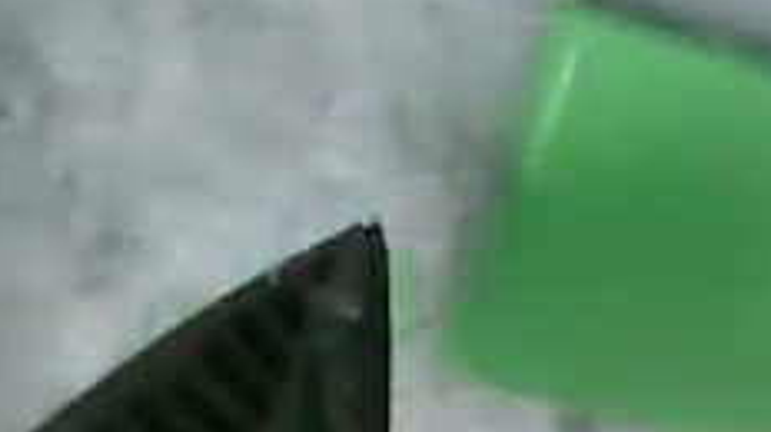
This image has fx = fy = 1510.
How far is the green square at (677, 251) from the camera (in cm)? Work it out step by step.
True size ≈ 3.7 cm
Edge pixels: (618, 419), (747, 56)
Size in pixels = √((747 - 618)² + (419 - 56)²) = 385 px
Depth = focal length × true size / size in pixels = 1510 × 3.7 / 385 = 14.5 cm
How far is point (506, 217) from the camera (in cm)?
14.3
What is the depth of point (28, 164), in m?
0.147
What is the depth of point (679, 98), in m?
0.139
